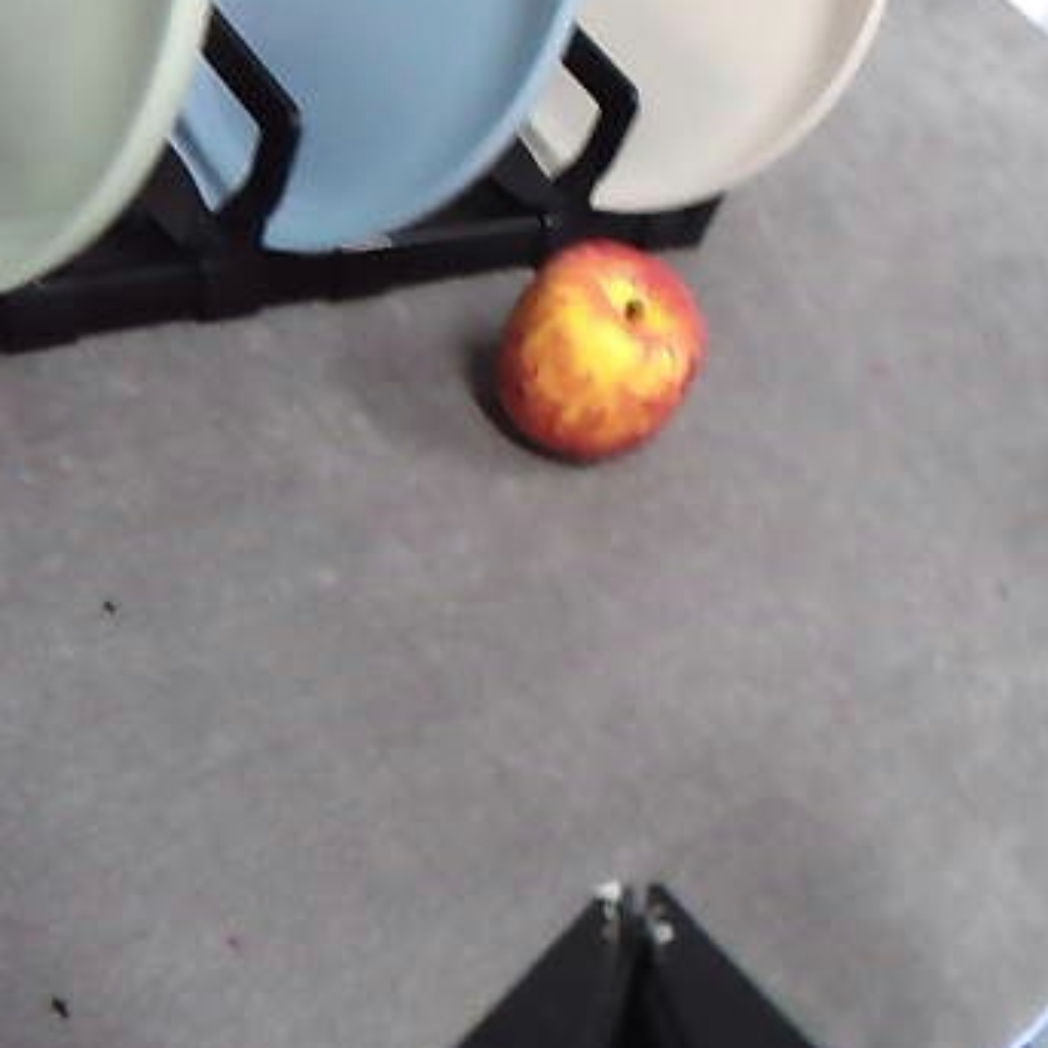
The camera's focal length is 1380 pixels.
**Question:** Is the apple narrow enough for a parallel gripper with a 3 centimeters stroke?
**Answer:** Nope

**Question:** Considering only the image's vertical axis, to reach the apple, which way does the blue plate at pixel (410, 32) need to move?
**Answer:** Down

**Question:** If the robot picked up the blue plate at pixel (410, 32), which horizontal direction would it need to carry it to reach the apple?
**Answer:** Right

